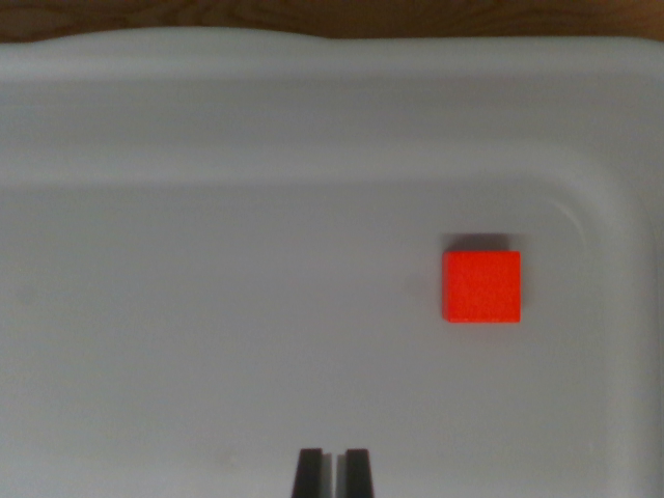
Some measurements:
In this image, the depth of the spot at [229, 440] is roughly 41 centimeters.
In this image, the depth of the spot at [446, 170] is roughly 42 centimeters.
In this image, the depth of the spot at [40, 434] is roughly 40 centimeters.
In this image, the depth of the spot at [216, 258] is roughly 41 centimeters.
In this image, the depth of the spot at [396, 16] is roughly 42 centimeters.
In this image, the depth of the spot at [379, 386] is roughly 41 centimeters.
